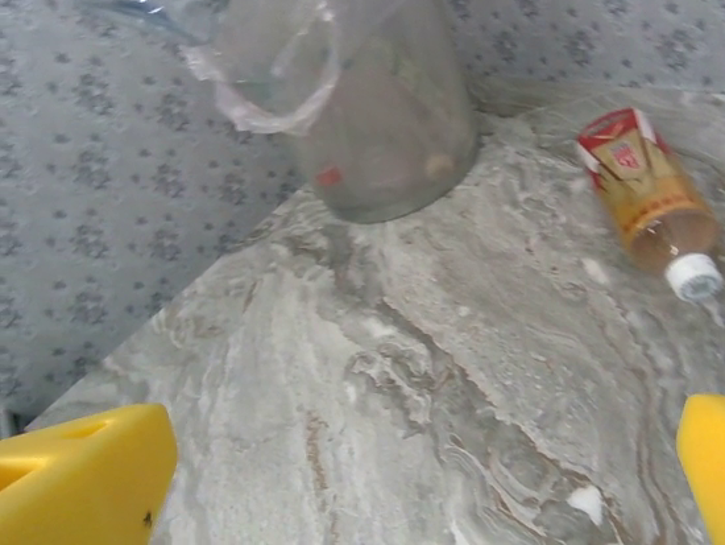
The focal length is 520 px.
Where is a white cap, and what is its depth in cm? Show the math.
Location: (692, 275)
Edge pixels: (682, 257), (705, 298)
Span in pixels = √((705 − 682)² + (298 − 257)²) = 47 px
True span ≈ 3.2 cm
Depth = focal length × true span / span in pixels = 520 × 3.2 / 47 = 35.4 cm
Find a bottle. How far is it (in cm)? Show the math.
Location: (666, 227)
Edge pixels: (617, 231), (691, 183)
Span in pixels = √((691 − 617)² + (231 − 183)²) = 88 px
True span ≈ 6.2 cm
Depth = focal length × true span / span in pixels = 520 × 6.2 / 88 = 36.6 cm
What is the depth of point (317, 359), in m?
0.469
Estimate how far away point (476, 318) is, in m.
0.432
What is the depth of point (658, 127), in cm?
51.5
